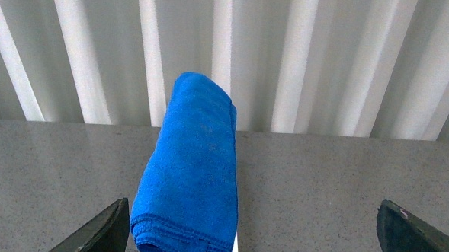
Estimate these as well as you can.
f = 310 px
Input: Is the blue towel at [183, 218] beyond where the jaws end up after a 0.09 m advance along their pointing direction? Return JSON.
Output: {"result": true}
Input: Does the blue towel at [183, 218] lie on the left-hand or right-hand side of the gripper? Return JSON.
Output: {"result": "left"}
